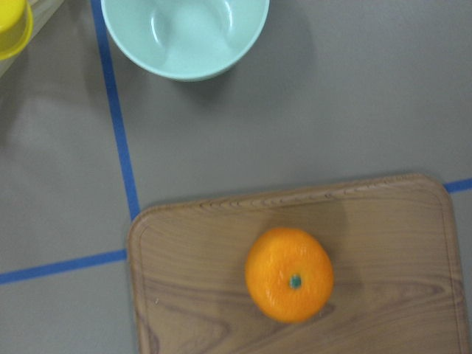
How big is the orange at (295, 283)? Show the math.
Physical size ≈ 7.1 cm
Endpoints: (260, 237), (316, 312)
Apparent size = sqrt((316 - 260)^2 + (312 - 237)^2) = 94 px
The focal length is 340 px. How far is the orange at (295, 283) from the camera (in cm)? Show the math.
Depth = focal length * physical size / apparent size = 340 * 7.1 / 94 = 25.7 cm
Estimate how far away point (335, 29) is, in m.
0.332
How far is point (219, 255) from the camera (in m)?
0.312
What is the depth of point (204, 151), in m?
0.326
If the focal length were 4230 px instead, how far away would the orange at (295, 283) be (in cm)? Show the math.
Depth = focal length * physical size / apparent size = 4230 * 7.1 / 94 = 319.5 cm
